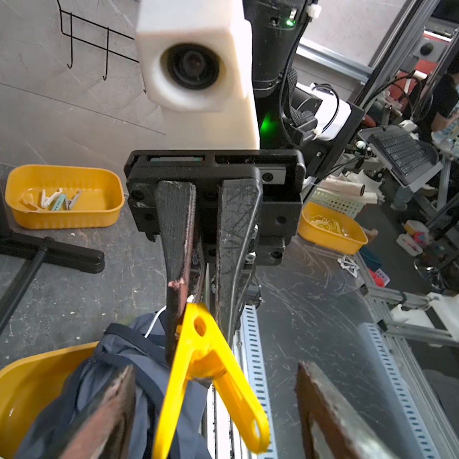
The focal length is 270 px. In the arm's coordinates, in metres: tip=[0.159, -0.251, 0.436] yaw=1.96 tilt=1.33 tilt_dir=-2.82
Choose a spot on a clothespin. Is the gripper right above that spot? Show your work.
Clothespin: at (206, 375)
Where the gripper would land: (215, 382)
Offset right in the picture ≈ -0.003 m
Offset up in the picture ≈ 0.002 m
Picture right, in the arm's axes = (cos(yaw), sin(yaw)) = (cos(1.96), sin(1.96)) = (-0.379, 0.925)
Picture up, in the arm's axes = (-sin(yaw), cos(yaw)) = (-0.925, -0.379)
Move = offset right × picture right + offset up × picture up = -0.003 × (-0.379, 0.925) + 0.002 × (-0.925, -0.379) = (-0.001, -0.004) m
Goal = tip + move = (0.159, -0.251) + (-0.001, -0.004) = (0.158, -0.255) m
Distance to move = √((-0.001)² + (-0.004)²) = 0.004 m
Lined up (within 0.02 m)? 0.004 < 0.02, so yes
